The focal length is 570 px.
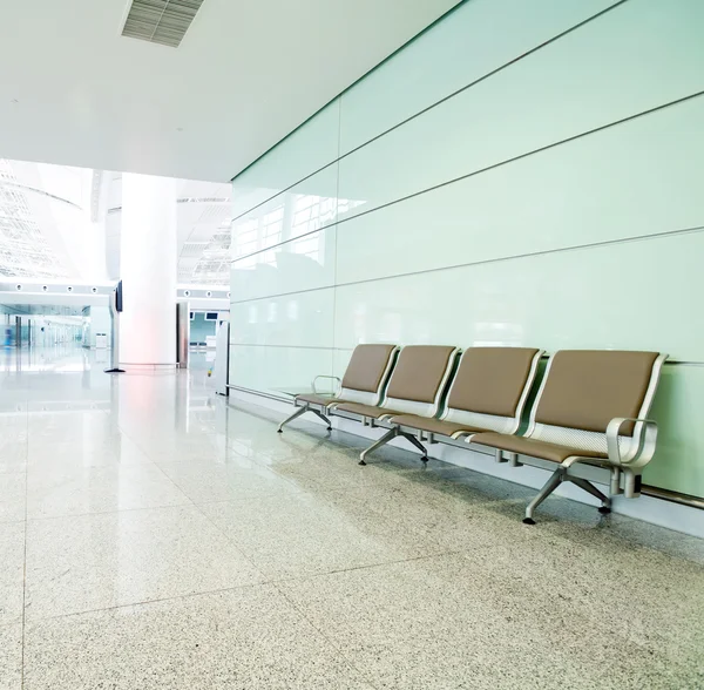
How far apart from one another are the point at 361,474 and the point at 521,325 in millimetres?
1513

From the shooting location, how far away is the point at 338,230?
628cm

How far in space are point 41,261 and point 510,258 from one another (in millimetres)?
42547

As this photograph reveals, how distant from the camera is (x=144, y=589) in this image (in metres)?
2.04

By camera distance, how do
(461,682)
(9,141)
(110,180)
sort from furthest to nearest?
(110,180), (9,141), (461,682)

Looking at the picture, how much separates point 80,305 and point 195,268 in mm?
10934

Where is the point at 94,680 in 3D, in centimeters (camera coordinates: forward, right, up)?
(147, -67, -87)

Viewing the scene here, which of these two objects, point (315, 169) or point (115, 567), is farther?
point (315, 169)

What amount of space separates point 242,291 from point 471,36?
585 centimetres

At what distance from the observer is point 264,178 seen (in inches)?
335

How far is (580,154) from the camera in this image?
3.50m

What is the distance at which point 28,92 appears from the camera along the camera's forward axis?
6496 mm

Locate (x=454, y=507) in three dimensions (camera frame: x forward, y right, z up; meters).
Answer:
(3.23, 0.58, -0.92)

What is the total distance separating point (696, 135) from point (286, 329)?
541 cm

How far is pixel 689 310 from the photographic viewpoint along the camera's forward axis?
289 cm

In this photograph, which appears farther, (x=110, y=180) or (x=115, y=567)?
(x=110, y=180)

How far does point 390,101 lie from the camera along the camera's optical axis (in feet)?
17.8

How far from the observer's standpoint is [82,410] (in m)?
7.17

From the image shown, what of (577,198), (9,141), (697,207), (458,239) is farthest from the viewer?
(9,141)

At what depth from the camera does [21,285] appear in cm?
3014

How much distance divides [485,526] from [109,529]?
184 cm

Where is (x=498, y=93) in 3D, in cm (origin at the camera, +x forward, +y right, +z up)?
(416, 107, 184)
